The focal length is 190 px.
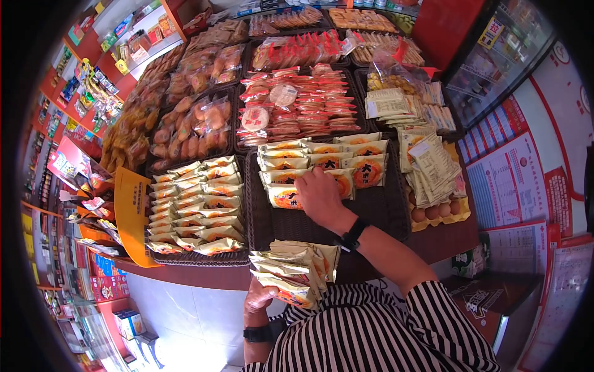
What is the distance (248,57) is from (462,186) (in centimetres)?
91.1

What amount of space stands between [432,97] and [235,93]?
71.7 cm

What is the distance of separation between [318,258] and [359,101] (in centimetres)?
46.2

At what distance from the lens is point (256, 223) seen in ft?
1.443

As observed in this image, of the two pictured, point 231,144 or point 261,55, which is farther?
point 261,55

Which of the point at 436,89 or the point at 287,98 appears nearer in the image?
the point at 287,98

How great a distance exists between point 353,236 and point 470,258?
1.323 metres

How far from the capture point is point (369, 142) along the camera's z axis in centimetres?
44.1

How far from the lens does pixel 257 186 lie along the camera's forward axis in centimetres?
46.5

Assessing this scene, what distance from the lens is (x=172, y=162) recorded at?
1.736 ft

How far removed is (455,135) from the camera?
0.522 meters

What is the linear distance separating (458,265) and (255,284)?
5.101 feet

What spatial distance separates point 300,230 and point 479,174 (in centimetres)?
142.9

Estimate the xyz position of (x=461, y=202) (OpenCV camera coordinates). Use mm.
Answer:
(507, 41, 489)

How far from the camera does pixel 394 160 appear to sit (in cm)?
45.9

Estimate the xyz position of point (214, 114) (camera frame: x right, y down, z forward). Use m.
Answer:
(-0.286, -0.224, 0.478)

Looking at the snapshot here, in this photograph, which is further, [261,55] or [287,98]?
[261,55]

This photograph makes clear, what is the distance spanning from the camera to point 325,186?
14.65 inches

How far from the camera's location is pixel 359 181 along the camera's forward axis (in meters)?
0.476

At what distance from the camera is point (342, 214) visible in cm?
35.2

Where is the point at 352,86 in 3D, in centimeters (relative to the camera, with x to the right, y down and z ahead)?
(13.5, -33.7, 54.3)
